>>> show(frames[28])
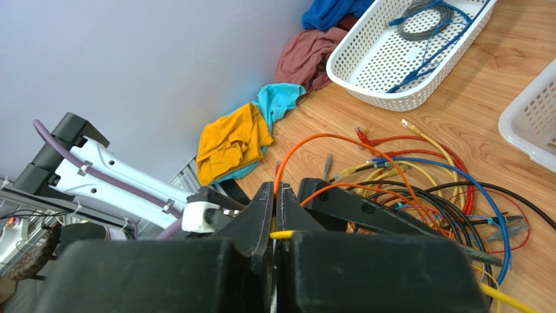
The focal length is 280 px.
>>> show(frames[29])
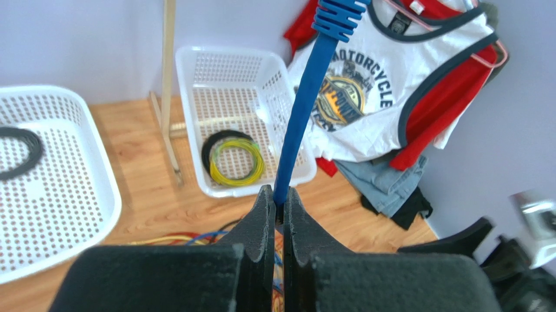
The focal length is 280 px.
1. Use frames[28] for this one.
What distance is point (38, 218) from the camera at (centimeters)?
109.2 cm
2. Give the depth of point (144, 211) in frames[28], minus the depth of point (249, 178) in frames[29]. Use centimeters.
-32.5 cm
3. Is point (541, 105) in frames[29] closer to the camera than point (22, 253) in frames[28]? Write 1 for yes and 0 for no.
1
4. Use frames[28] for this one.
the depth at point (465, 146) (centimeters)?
48.9 cm
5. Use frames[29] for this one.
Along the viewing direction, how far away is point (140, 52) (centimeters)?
60.4 cm
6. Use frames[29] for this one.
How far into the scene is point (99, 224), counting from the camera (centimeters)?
51.2 cm
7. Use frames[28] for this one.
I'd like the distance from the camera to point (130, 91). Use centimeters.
66.3 cm
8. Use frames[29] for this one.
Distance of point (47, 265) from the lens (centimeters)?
39.0 cm
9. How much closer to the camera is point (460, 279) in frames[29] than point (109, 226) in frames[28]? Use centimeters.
75.5 cm
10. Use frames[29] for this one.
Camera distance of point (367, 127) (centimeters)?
69.6 cm
